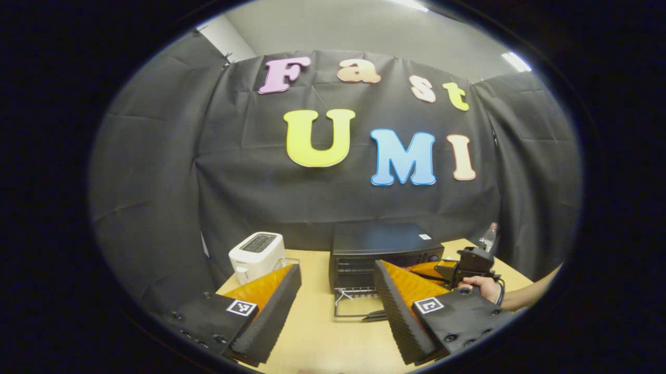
pixel [268, 258] distance from lens	17.3 inches
pixel [406, 199]–pixel [243, 281] distance	31.4 inches
pixel [406, 199] to pixel [243, 281] depth separation	14.4 inches
pixel [352, 257] distance to camera	16.1 inches
range pixel [268, 258] to pixel [352, 257]	9.9 inches
pixel [325, 127] depth from viewpoint	29.3 inches
